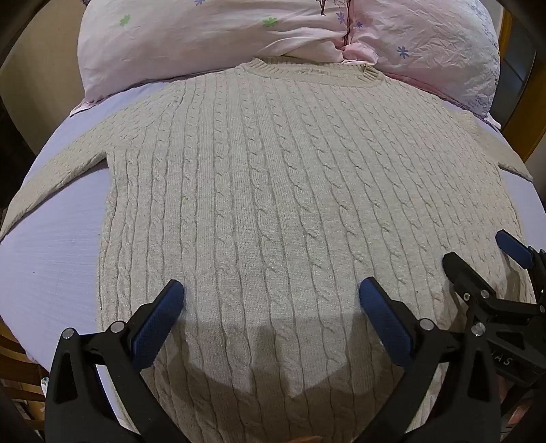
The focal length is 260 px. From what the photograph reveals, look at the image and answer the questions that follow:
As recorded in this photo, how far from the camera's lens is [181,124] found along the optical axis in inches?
7.31

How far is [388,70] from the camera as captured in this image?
1.006 feet

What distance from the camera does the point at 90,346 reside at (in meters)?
0.061

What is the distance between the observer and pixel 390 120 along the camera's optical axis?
0.646 ft

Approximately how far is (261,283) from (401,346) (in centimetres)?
7.1

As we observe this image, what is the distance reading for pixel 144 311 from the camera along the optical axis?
0.082m

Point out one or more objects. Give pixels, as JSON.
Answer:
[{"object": "cream cable-knit sweater", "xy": [273, 191]}, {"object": "sheet", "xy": [51, 266]}, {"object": "pillows", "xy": [205, 41]}]

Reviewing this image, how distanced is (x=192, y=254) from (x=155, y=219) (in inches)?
1.46

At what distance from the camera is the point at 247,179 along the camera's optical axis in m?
0.149

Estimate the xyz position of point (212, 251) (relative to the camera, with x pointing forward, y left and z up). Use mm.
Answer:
(126, 31, -6)

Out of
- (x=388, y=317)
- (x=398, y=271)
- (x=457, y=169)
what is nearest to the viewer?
(x=388, y=317)

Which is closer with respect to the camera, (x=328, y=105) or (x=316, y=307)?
(x=316, y=307)

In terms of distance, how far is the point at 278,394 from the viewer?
0.309ft

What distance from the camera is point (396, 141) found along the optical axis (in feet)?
0.584

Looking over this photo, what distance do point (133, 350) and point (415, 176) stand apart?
0.654ft

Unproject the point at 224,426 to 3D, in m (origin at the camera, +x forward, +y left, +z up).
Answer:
(0.086, 0.022, -0.088)

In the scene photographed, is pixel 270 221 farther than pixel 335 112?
No

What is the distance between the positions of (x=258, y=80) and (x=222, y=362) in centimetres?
28.2
